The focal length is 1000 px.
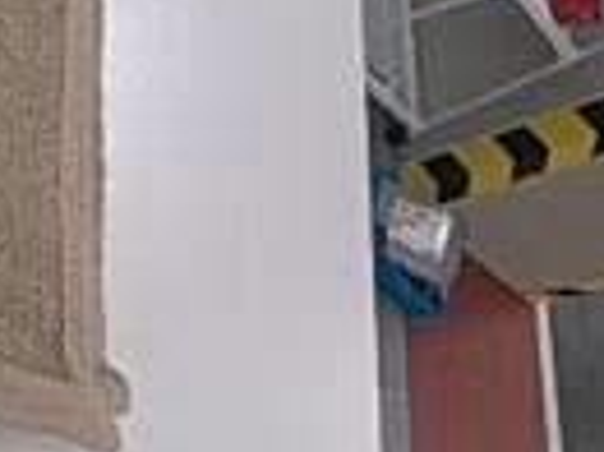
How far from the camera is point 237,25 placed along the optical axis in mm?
417

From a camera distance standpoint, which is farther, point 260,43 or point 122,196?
point 260,43

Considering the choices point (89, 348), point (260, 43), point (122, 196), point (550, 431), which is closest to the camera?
point (89, 348)

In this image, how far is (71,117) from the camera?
0.956 ft

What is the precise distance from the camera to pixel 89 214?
11.32 inches

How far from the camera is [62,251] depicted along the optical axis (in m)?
0.27

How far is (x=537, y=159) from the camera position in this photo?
233.4 centimetres

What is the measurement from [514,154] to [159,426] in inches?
83.62

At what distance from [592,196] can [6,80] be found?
2.33 m

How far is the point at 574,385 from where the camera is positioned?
10.722 feet

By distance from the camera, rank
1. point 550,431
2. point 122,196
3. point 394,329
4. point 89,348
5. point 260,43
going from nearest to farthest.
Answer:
point 89,348, point 122,196, point 260,43, point 394,329, point 550,431

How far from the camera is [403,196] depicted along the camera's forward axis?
2.27 meters

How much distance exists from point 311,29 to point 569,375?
2.97 meters

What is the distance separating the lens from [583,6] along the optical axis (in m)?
2.15

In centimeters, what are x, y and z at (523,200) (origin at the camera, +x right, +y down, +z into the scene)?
(53.1, -5.5, 250.8)

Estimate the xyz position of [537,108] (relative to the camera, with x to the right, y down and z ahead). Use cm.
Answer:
(51.7, -25.5, 232.4)

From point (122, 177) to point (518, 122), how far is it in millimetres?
2093

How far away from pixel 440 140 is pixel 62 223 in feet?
7.25

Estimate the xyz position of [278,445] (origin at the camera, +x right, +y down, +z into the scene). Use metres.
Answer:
(-0.009, 0.079, 0.357)

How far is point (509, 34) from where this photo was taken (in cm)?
243.2

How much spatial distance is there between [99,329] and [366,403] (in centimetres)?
16.8

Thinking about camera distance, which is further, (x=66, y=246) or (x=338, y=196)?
(x=338, y=196)

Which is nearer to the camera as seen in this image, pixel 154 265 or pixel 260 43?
pixel 154 265
